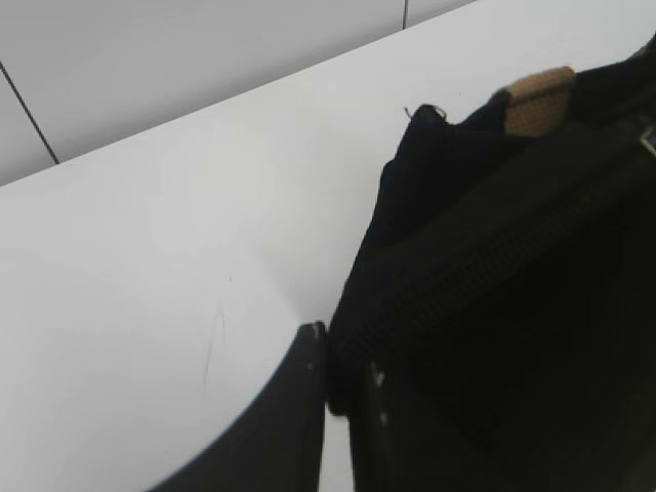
the spot at (94,476) depth value: 10.5 inches
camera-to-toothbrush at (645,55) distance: not found
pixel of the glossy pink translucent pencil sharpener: glossy pink translucent pencil sharpener not visible
can see the zipper: yes
camera range to the spot at (109,170): 16.3 inches
